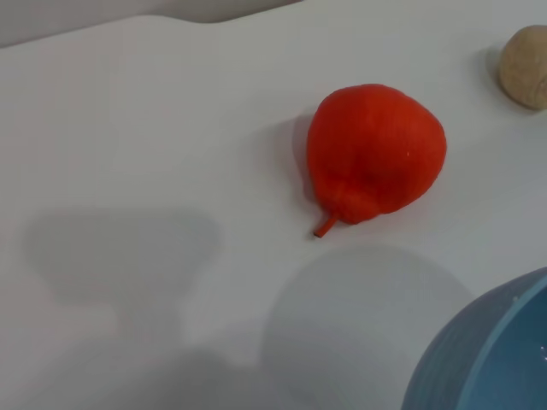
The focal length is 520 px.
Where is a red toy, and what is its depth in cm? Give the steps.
Pixel: (377, 145)
Edges: (308, 164), (445, 151)
Span in pixels = √((445 − 308)² + (164 − 151)²) = 138 px
Actual span ≈ 8.1 cm
Depth = focal length × actual span / span in pixels = 520 × 8.1 / 138 = 30.5 cm
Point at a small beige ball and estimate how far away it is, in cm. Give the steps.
Pixel: (523, 63)
Edges: (523, 28), (523, 104)
Span in pixels = 104 − 28 = 76 px
Actual span ≈ 5.5 cm
Depth = focal length × actual span / span in pixels = 520 × 5.5 / 76 = 37.6 cm
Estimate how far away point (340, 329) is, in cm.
30.1
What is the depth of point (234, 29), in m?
0.383
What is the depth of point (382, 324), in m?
0.307
